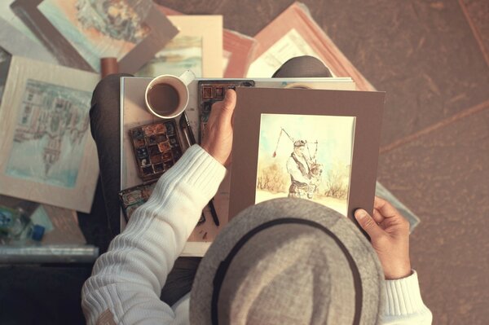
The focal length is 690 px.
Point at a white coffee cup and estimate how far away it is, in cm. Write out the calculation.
Position in the image: (168, 94)
Opposite edges: (150, 111), (192, 72)
Apparent size = sqrt((192 - 150)^2 + (111 - 72)^2) = 57 px
Real size ≈ 10.2 cm
Depth = focal length * real size / apparent size = 690 * 10.2 / 57 = 123.5 cm
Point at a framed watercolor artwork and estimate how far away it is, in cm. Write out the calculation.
Position in the image: (306, 147)
Opposite edges: (232, 153), (379, 143)
Apparent size = sqrt((379 - 232)^2 + (153 - 143)^2) = 147 px
Real size ≈ 24.5 cm
Depth = focal length * real size / apparent size = 690 * 24.5 / 147 = 115.0 cm
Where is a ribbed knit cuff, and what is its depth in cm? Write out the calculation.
Position in the image: (198, 170)
Opposite edges: (177, 162), (222, 180)
Apparent size = sqrt((222 - 177)^2 + (180 - 162)^2) = 48 px
Real size ≈ 8.0 cm
Depth = focal length * real size / apparent size = 690 * 8.0 / 48 = 115.0 cm
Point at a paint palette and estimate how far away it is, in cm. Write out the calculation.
Position in the image: (156, 148)
Opposite edges: (146, 181), (165, 120)
Apparent size = sqrt((165 - 146)^2 + (181 - 120)^2) = 64 px
Real size ≈ 11.2 cm
Depth = focal length * real size / apparent size = 690 * 11.2 / 64 = 120.7 cm
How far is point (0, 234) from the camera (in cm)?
162.6
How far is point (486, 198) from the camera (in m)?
1.78
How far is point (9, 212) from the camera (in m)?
1.64
